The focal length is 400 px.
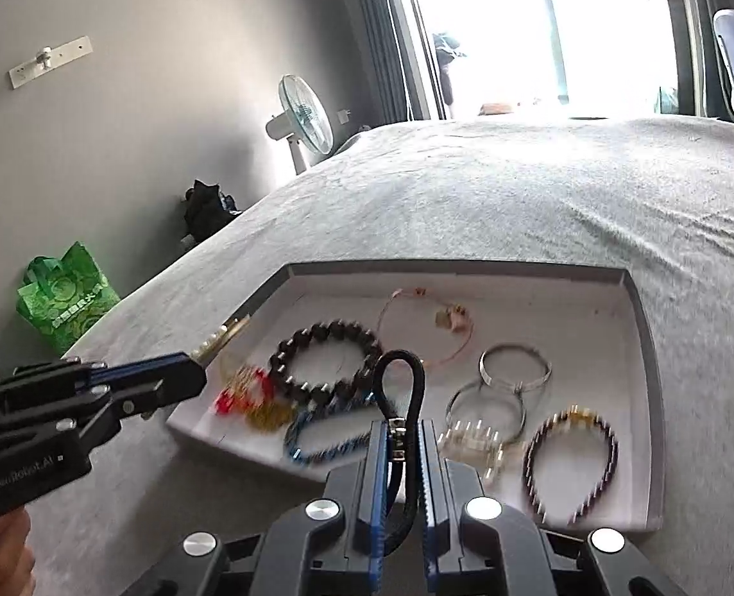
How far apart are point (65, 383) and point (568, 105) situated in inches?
108.54

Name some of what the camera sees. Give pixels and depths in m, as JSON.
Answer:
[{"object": "fan", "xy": [304, 117], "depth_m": 1.649}, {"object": "green bag", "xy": [67, 297], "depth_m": 1.025}]

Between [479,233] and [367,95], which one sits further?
[367,95]

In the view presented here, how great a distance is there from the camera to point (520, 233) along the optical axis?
0.384 m

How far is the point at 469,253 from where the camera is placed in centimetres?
37.4

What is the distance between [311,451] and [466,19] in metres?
3.015

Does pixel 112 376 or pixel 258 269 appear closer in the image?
pixel 112 376

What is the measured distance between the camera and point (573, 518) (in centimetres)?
14.4

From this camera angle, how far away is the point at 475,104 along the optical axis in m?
2.731

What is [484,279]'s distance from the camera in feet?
0.956

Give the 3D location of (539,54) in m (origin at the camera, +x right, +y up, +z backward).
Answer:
(1.096, 1.665, -2.090)

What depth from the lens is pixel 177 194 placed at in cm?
146.6

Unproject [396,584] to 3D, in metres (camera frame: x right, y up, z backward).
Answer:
(0.011, -0.128, -0.144)

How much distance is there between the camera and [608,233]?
34.3cm

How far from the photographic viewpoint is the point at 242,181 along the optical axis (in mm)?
1727

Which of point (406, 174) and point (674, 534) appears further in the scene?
point (406, 174)

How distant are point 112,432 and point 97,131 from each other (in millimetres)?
1514

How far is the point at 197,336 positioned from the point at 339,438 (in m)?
0.217
